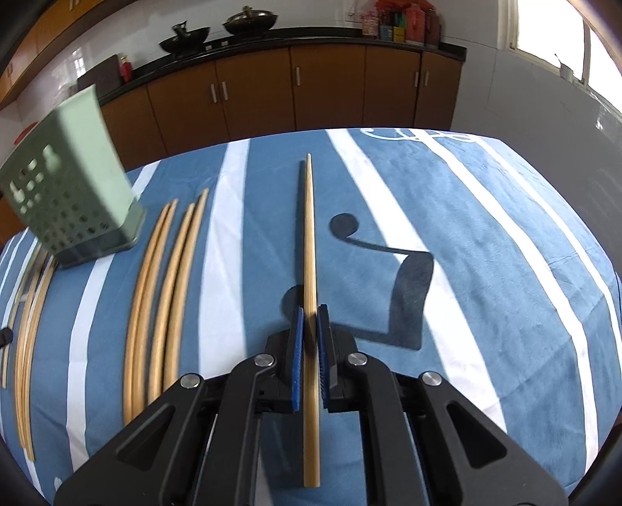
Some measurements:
How much further away from here is the point at (424, 64) than the point at (231, 254)?
Answer:
About 847 millimetres.
For this photo, is the point at (228, 64) or the point at (278, 267) closer to the camera?
Answer:
The point at (278, 267).
Say whether the point at (273, 180) is located less than 110 millimetres from the camera that shot this. True or false?
Answer:
False.
Guess how far the point at (337, 279) is from the lens.
Answer:
About 148 millimetres.
What's the distance from my viewpoint to the point at (430, 300)?
Answer:
About 135 millimetres.
